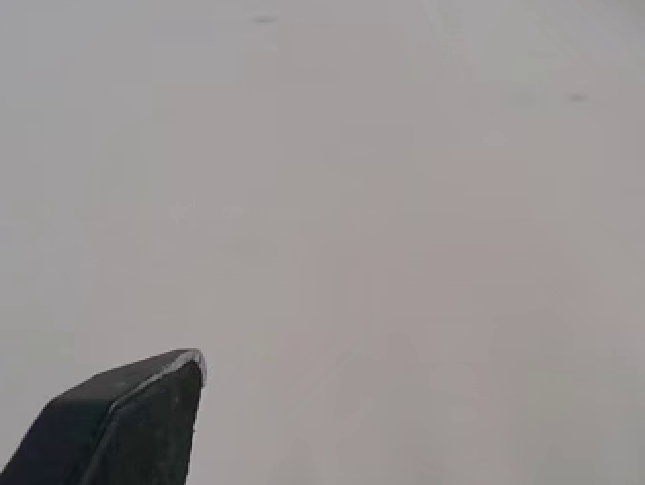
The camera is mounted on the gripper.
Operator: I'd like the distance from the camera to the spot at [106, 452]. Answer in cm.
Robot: 7.1
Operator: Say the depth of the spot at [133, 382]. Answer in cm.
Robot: 8.3
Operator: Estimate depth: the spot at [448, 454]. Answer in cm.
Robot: 16.6
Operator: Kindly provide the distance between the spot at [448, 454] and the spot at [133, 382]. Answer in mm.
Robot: 101
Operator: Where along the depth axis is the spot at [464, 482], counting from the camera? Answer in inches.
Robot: 6.4
